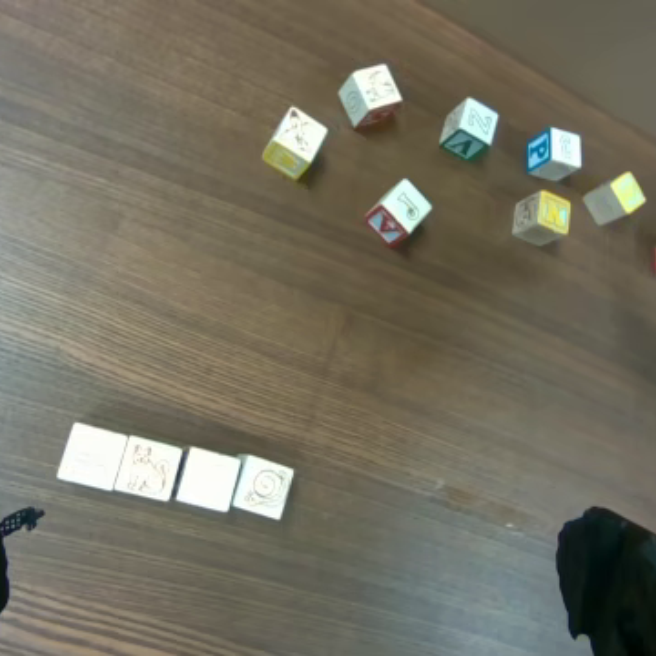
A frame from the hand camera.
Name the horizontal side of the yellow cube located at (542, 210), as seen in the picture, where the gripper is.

left

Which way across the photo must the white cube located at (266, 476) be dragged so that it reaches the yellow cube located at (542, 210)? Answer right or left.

right

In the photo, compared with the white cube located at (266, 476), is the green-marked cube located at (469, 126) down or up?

up

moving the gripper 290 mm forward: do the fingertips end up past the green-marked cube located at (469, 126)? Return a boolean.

false

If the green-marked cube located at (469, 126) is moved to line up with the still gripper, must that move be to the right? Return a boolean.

false

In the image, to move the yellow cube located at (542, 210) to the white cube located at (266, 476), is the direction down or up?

down

